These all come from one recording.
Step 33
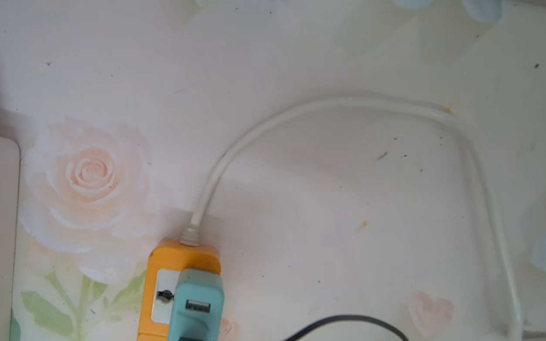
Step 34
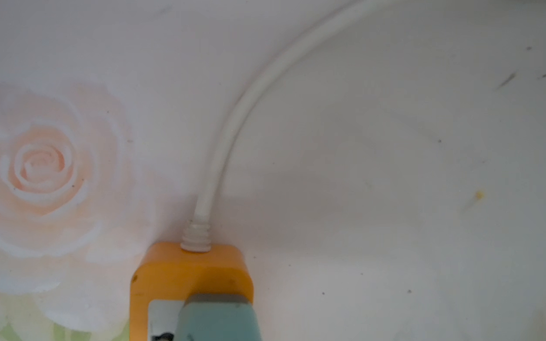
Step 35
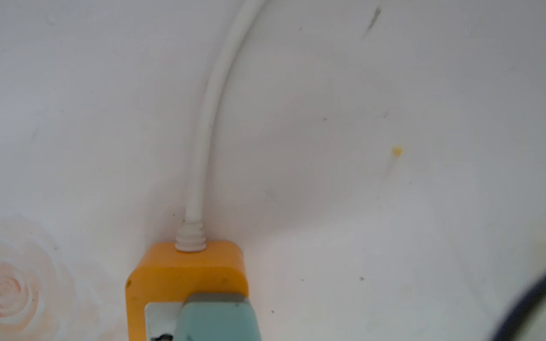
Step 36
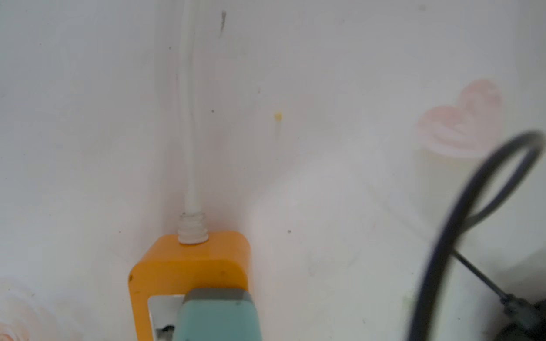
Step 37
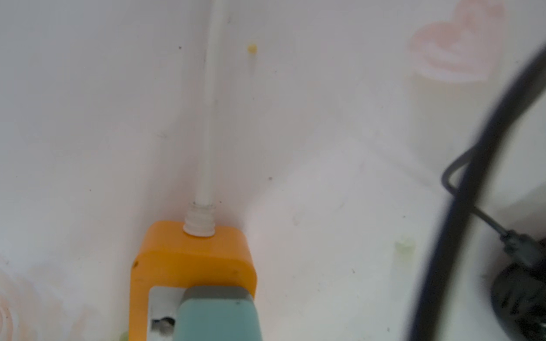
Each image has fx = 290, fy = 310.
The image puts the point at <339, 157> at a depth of 6.0 inches.
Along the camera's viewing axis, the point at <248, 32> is 5.6 inches out.
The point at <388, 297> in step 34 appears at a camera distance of 6.3 inches.
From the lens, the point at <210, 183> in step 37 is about 5.8 inches away.
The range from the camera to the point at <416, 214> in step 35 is 5.8 inches.
